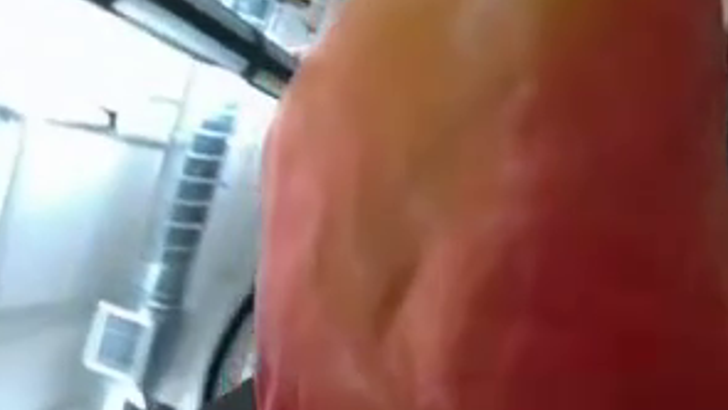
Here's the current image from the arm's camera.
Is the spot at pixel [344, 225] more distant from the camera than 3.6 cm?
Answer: Yep.
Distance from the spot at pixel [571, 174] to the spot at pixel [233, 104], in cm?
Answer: 422.8 cm.
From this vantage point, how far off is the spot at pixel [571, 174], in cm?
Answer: 7.3 cm.
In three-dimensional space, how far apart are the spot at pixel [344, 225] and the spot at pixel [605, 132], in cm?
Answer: 2.7 cm.
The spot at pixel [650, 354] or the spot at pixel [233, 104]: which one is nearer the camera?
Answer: The spot at pixel [650, 354].
